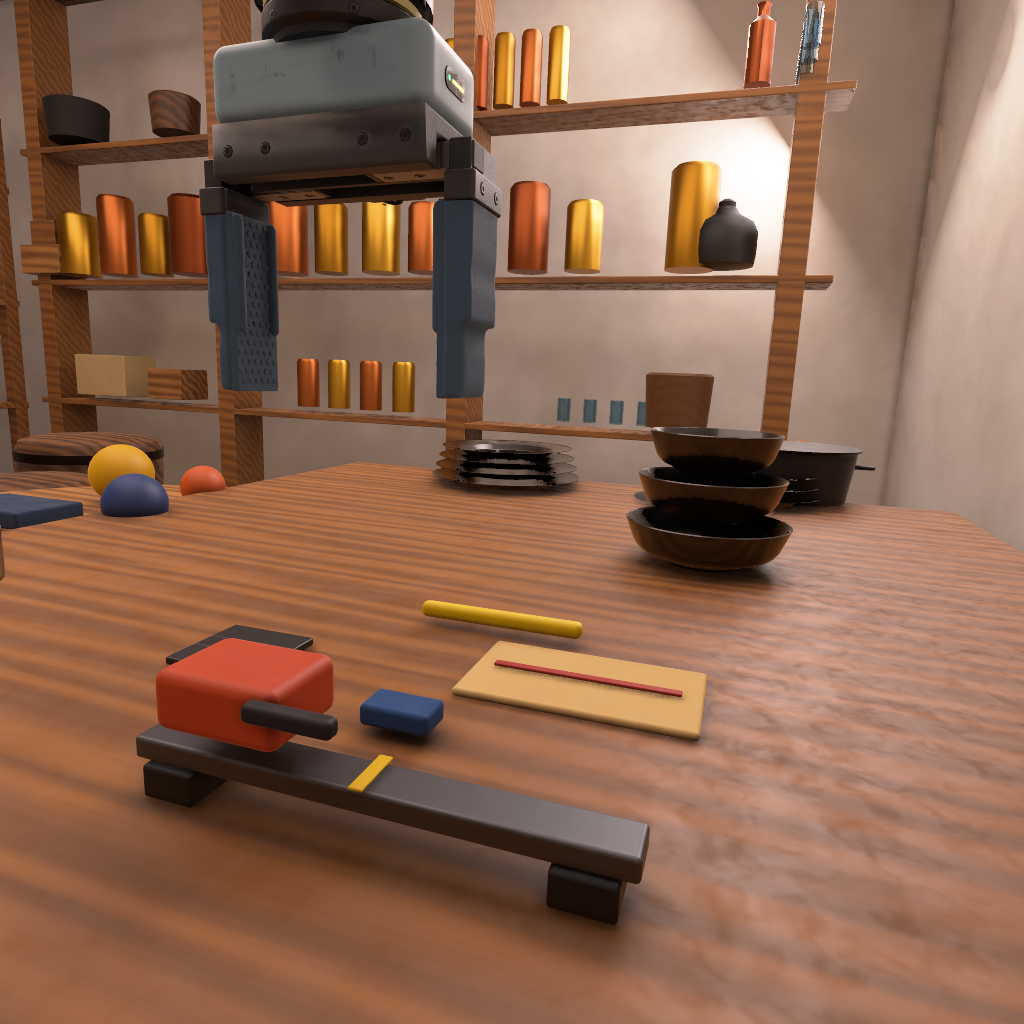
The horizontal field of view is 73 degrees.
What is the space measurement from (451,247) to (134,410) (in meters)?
5.09

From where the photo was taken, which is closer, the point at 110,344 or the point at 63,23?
the point at 63,23

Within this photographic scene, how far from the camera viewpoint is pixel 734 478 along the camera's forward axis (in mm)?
1108

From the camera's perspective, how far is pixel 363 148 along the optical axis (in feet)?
0.85

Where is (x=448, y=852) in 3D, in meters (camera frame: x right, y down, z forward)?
(-0.039, 0.208, 0.423)

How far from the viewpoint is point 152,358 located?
3.92 meters

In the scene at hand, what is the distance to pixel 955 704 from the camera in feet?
2.14

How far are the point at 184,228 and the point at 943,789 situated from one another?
3926mm

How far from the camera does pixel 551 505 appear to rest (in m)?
1.60

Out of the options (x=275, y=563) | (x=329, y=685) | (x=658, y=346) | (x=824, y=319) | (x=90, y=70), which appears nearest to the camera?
(x=329, y=685)

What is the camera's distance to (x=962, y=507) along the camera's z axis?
2171mm

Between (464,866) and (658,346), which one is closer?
(464,866)

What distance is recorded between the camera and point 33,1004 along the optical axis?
12.32 inches

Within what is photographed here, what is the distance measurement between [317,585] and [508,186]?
10.639ft

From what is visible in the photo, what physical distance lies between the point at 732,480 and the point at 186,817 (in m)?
1.01

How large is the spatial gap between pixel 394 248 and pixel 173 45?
7.469 feet

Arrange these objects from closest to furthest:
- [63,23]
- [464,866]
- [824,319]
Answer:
[464,866], [824,319], [63,23]

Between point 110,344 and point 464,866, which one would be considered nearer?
point 464,866

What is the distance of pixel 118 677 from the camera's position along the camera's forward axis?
64.1cm

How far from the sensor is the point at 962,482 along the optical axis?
2195 mm

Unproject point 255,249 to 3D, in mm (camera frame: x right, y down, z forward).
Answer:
(-114, -117, 309)

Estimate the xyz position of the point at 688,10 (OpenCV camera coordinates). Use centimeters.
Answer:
(82.1, -233.4, 322.7)

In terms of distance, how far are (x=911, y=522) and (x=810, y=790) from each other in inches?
50.19
